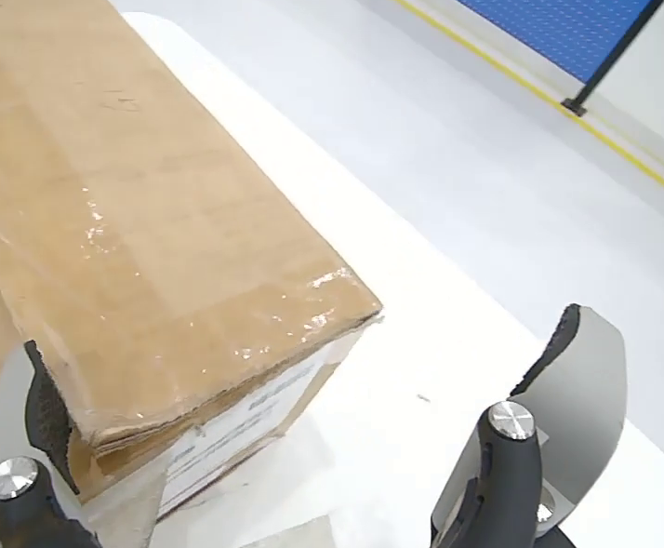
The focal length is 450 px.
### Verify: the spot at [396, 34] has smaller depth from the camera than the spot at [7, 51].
no

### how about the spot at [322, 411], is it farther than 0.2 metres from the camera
yes

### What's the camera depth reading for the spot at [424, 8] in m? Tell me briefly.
Roughly 2.75 metres.

